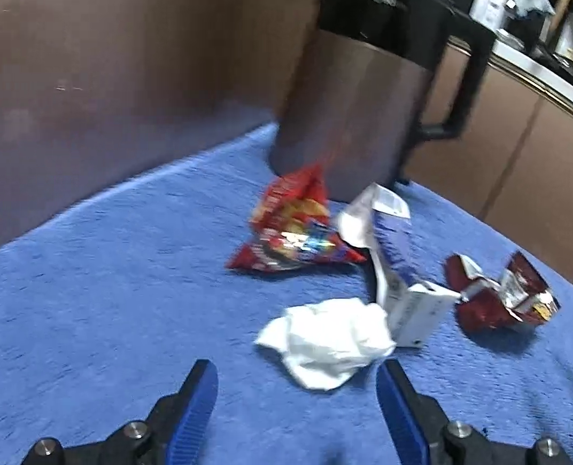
From the lens, point (213, 299) is about 0.200 meters away.
The crumpled white tissue located at (329, 342) appears at a camera distance of 0.164 meters.
The distance from the camera to point (358, 12) is 0.242 meters.
Point (308, 14) has a depth from the camera of 0.401 meters.
Of point (260, 86) and point (68, 266), the one nearer the lens is point (68, 266).
Seen from the camera, point (329, 34) lies further off than point (418, 293) by about 0.092 meters.
